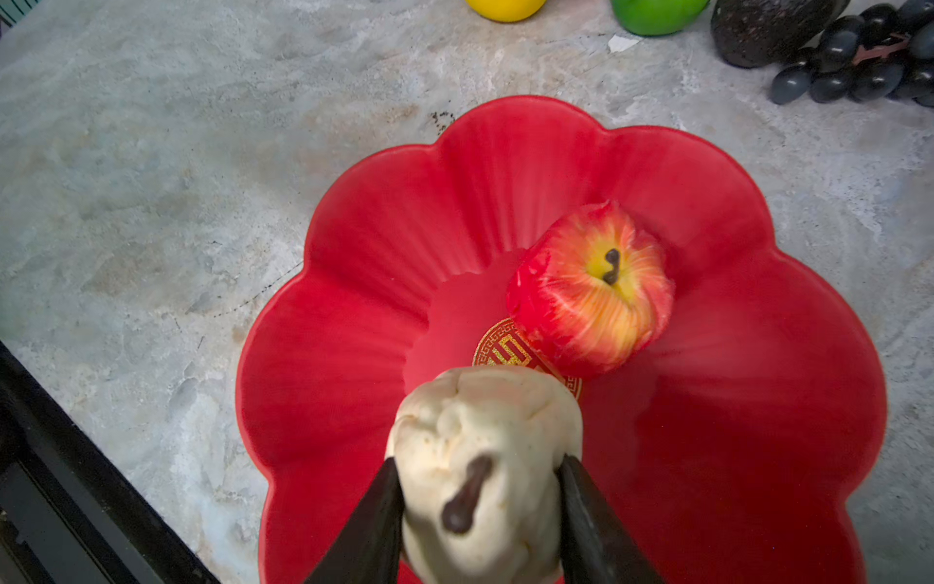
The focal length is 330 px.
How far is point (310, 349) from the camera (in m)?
0.16
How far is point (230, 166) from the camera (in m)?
0.25
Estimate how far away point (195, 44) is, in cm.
29.2
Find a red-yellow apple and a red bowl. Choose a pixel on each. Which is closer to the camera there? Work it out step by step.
Red-yellow apple: pixel (591, 288), depth ≈ 12.1 cm
Red bowl: pixel (734, 427), depth ≈ 14.4 cm
Compare the depths: 12.1 < 14.4
Closer to the camera: red-yellow apple
